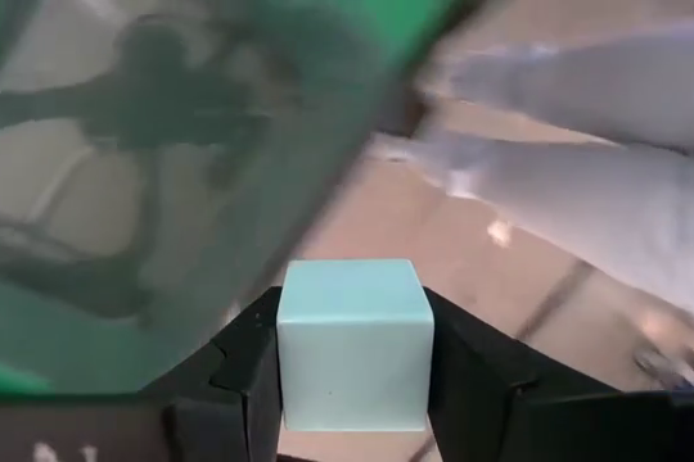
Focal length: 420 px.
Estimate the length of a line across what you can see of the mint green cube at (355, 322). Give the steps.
Physical span ≈ 3.9 cm
Opposite edges: (355, 261), (355, 430)
Apparent span = 430 - 261 = 169 px
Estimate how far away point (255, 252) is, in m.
0.269
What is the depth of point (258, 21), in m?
0.212
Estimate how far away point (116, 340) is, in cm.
25.8
